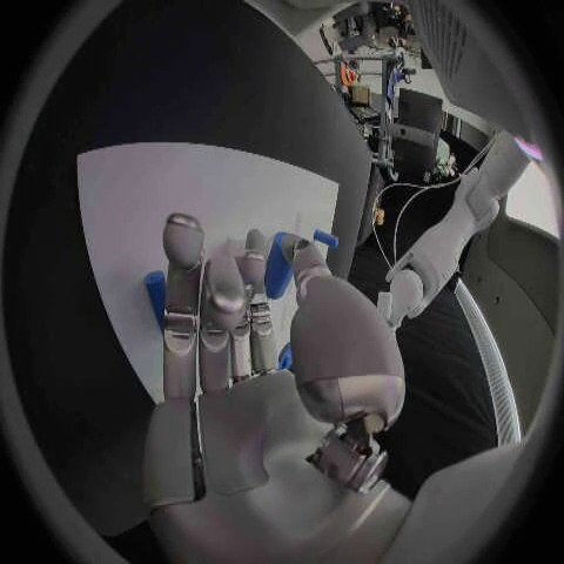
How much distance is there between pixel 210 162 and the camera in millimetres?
107

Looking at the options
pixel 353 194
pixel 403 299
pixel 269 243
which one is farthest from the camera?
pixel 353 194

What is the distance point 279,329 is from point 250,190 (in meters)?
0.203

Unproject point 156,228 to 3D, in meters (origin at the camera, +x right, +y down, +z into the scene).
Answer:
(-0.087, -0.031, 0.091)

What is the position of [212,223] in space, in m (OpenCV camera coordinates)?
(-0.057, -0.040, 0.127)

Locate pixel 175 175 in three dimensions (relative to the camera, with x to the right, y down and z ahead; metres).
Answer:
(-0.073, -0.061, 0.090)

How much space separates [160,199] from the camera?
87mm

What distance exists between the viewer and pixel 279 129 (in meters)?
0.147

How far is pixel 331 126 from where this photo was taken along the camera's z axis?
0.224 m

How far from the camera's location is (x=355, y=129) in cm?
30.9

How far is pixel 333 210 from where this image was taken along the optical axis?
32.6 cm

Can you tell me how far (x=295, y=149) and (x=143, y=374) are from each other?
0.265 meters

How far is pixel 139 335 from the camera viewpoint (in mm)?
98

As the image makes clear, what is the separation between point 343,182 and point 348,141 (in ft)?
0.274

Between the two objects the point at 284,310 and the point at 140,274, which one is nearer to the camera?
the point at 140,274

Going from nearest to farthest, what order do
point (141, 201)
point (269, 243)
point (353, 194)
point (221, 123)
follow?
1. point (141, 201)
2. point (221, 123)
3. point (269, 243)
4. point (353, 194)

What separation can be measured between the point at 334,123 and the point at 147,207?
1.029 ft

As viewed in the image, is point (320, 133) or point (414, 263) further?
point (414, 263)

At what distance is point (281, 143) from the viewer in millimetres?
157

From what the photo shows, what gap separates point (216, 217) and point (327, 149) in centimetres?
22.8

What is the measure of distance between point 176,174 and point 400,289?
0.402 metres

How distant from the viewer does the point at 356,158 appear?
36.8cm

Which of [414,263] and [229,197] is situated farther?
[414,263]
